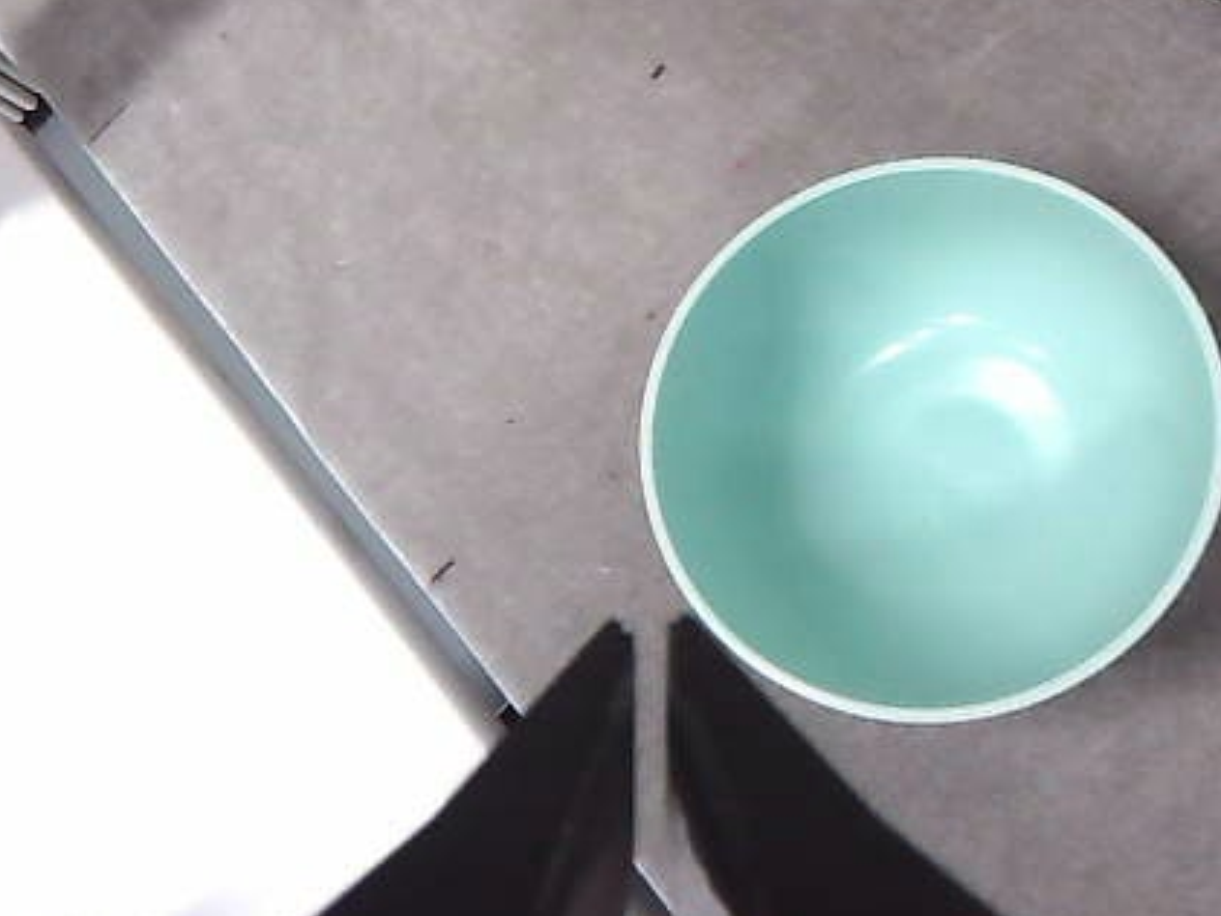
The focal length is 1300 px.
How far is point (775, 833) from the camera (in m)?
0.083
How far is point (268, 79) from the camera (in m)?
0.443
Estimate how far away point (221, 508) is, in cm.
39.3
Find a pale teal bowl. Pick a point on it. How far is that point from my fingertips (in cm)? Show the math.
Where the fingertips would meet: at (654, 663), depth: about 12.3 cm
Pale teal bowl: at (941, 427), depth: about 32.2 cm
Ahead = object depth - fingertip depth = 32.2 - 12.3 = 19.9 cm
Right of the fingertips: about 7.2 cm
Down from the fingertips: about -1.0 cm
Straight-line distance = sqrt(ahead^2 + right^2 + down^2) = sqrt(19.9^2 + 7.2^2 + (-1.0)^2) = 21.2 cm
